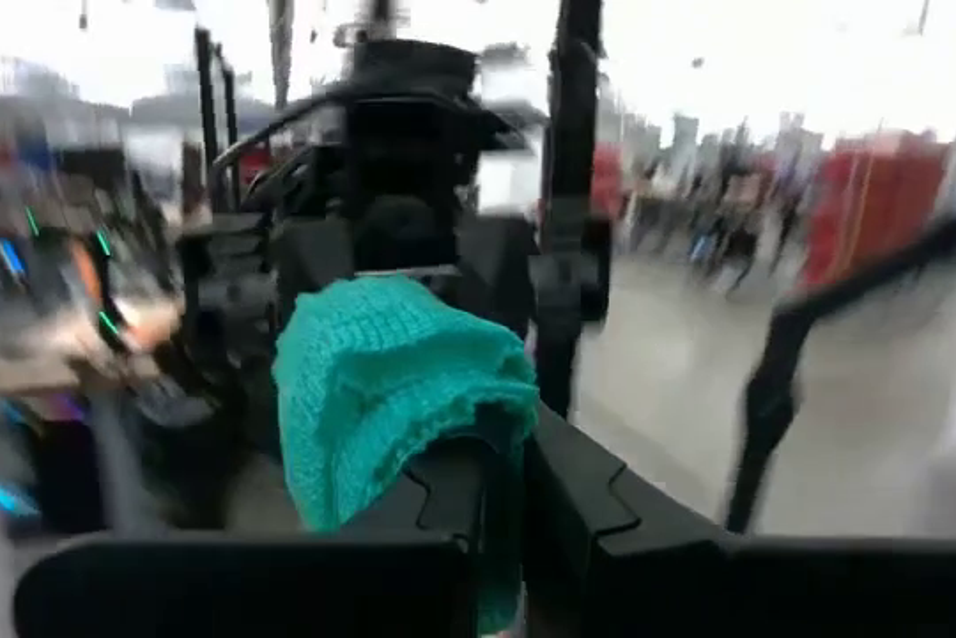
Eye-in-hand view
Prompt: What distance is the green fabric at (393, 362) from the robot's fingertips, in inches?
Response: 1.0 in.

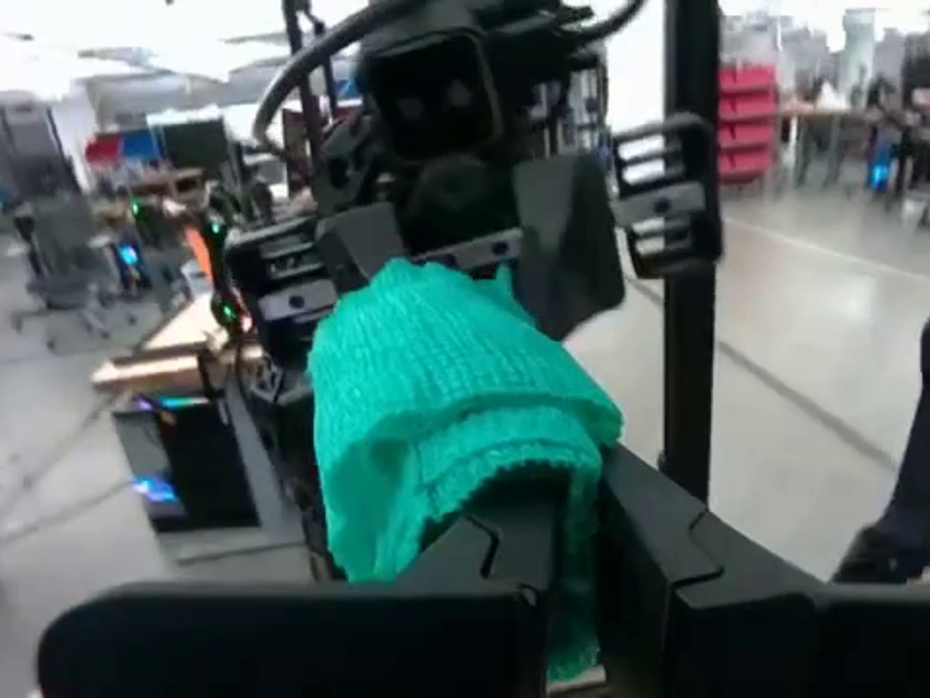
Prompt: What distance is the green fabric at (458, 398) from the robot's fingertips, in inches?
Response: 1.0 in.

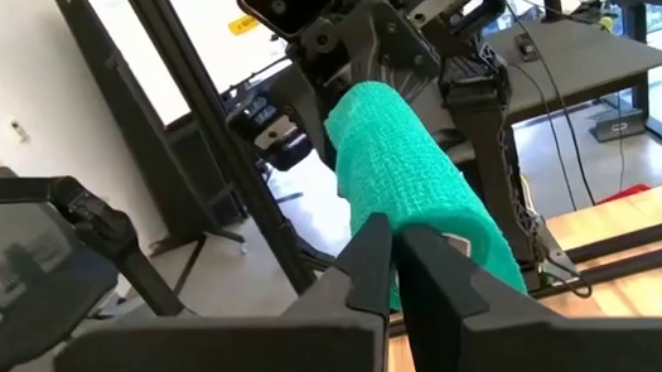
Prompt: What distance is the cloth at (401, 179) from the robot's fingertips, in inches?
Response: 0.5 in.

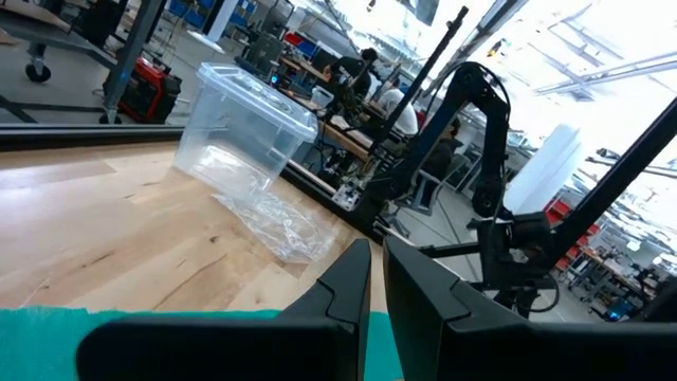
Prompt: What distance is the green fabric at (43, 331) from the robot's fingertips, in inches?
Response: 10.1 in.

